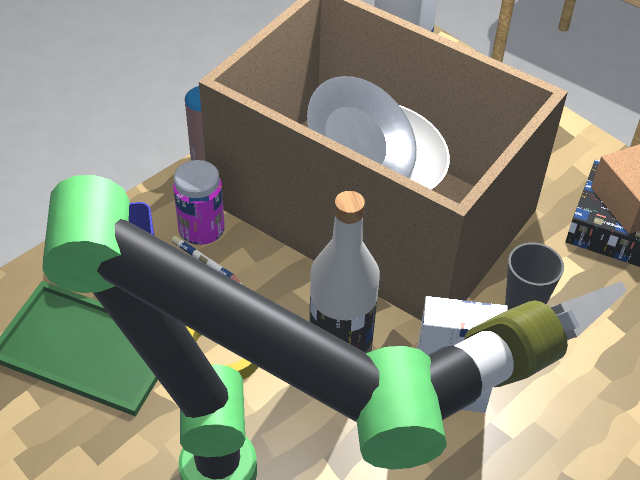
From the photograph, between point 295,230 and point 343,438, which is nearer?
point 343,438

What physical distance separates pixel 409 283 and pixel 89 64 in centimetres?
157.0

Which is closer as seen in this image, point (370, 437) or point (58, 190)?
point (370, 437)

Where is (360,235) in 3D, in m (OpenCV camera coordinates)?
(0.042, -0.005, 1.065)

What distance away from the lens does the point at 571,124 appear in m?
1.564

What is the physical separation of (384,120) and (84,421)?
554 mm

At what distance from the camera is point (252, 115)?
125.3 cm

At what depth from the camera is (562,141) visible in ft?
5.048

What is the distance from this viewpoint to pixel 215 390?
1015 mm

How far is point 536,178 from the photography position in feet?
4.448

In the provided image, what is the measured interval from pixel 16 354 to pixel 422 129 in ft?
1.982

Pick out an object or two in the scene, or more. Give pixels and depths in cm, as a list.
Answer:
- jar [199, 202]: 132.0 cm
- tray [76, 349]: 127.1 cm

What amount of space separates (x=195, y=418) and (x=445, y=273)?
365 millimetres

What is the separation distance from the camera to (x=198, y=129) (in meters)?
1.399

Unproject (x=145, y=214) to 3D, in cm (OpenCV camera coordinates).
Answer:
(-22.8, -3.3, 134.1)

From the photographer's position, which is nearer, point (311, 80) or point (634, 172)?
point (634, 172)

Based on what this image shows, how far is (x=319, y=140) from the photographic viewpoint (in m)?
1.211

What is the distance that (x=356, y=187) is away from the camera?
1220mm
